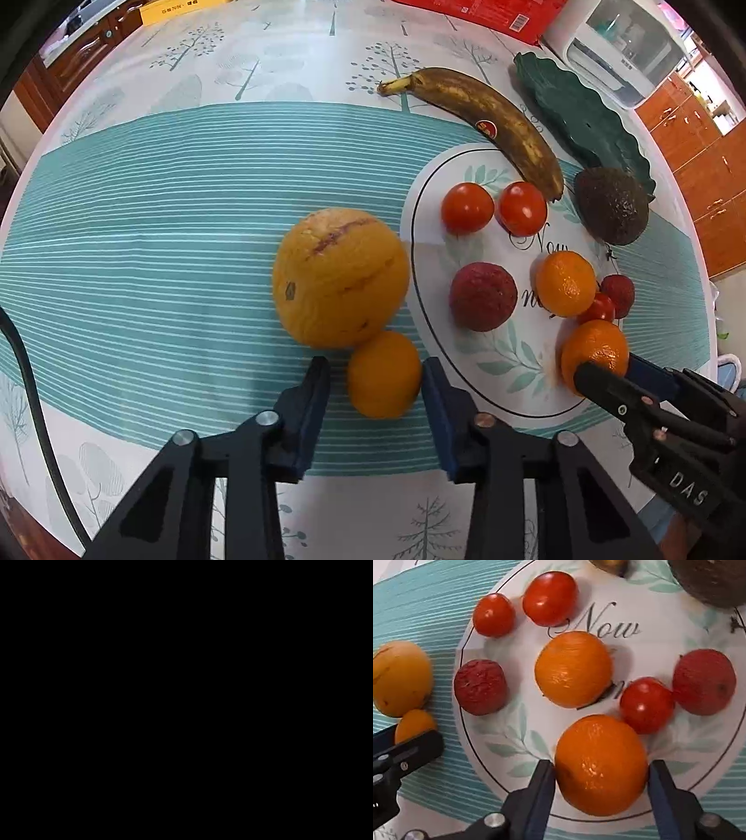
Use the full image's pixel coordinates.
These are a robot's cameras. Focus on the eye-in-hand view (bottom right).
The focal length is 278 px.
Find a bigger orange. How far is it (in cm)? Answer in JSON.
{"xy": [601, 765], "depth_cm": 10.5}
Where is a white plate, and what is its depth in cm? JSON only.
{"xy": [690, 636], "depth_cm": 15.6}
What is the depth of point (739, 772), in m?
0.132
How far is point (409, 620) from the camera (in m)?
0.215
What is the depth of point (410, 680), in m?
0.152
